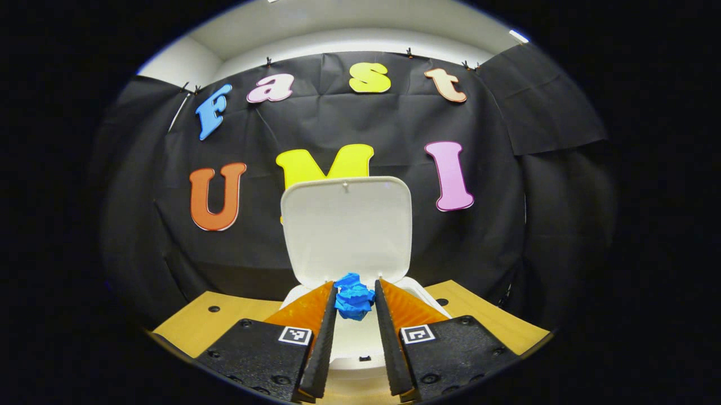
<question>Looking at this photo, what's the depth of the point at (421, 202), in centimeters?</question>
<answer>62.0 centimeters</answer>
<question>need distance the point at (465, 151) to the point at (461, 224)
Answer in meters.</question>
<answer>0.346 meters</answer>
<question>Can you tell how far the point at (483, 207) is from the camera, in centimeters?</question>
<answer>61.2 centimeters</answer>
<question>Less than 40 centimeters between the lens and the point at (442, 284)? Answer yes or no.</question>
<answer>no</answer>
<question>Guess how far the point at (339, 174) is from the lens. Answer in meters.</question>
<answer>0.603 meters</answer>
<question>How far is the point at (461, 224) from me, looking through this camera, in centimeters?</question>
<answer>63.8 centimeters</answer>
